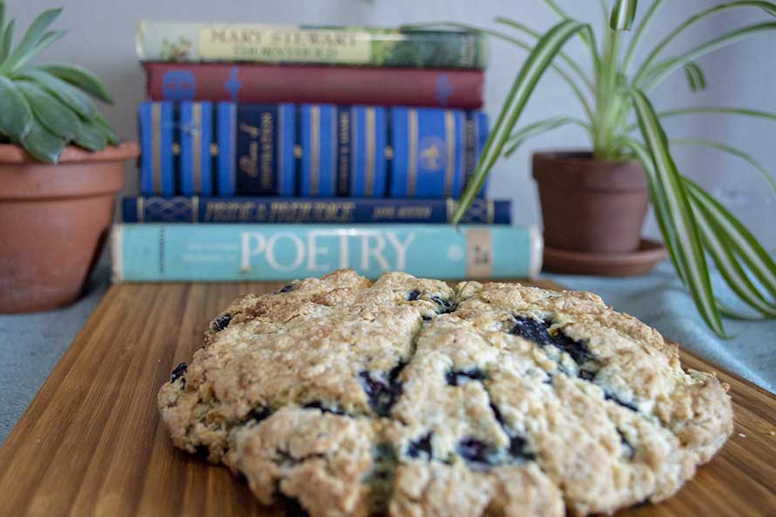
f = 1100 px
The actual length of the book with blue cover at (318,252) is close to 234 mm.
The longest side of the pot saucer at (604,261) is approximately 71 mm.
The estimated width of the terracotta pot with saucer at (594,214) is 85 mm.
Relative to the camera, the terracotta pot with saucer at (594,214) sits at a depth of 625 mm.
